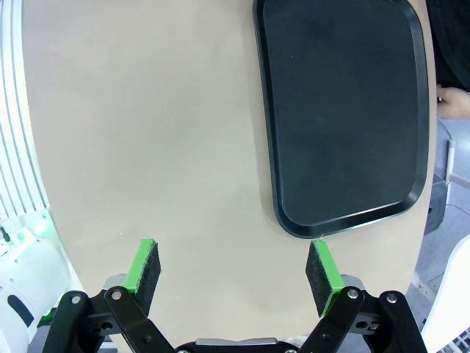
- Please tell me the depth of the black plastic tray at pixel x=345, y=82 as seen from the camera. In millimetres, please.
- about 303 mm
